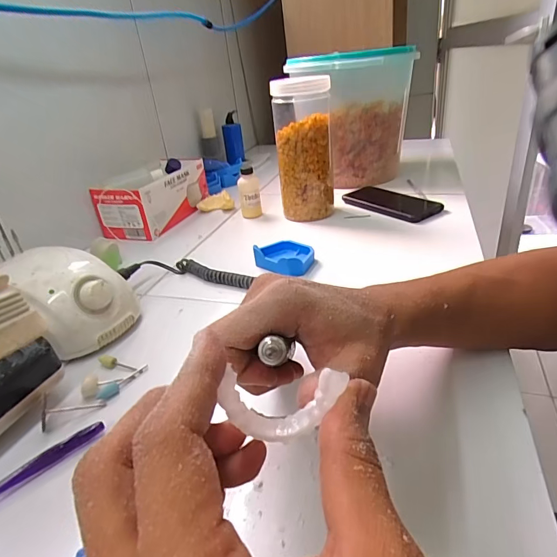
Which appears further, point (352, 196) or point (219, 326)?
point (352, 196)

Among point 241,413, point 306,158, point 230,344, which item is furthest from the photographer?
point 306,158

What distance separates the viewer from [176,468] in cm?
10.8

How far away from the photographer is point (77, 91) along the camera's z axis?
724 mm

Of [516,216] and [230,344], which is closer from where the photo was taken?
[230,344]

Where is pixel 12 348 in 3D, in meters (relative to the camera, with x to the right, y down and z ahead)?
(-0.146, 0.038, 0.215)

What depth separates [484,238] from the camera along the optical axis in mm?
1520

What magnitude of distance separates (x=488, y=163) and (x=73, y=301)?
1623mm

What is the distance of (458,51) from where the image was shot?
173.3cm

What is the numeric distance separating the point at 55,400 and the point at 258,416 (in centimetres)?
26.4

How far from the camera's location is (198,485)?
0.352ft

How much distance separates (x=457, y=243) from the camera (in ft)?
1.896

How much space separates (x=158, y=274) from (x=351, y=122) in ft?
1.470

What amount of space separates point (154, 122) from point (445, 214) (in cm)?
59.6

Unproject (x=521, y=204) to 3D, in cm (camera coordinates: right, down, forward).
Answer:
(87.7, -26.6, 141.4)

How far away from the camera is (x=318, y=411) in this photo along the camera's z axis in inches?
6.19

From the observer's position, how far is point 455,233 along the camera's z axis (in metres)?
0.574

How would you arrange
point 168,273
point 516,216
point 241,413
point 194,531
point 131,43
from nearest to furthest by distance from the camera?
point 194,531, point 241,413, point 168,273, point 131,43, point 516,216

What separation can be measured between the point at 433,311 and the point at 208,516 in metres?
0.224

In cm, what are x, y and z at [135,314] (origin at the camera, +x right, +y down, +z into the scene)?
(-15.5, 3.9, 42.5)

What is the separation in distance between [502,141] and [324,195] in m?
1.186

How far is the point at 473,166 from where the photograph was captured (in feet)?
5.134

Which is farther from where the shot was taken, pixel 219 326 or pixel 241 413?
pixel 219 326
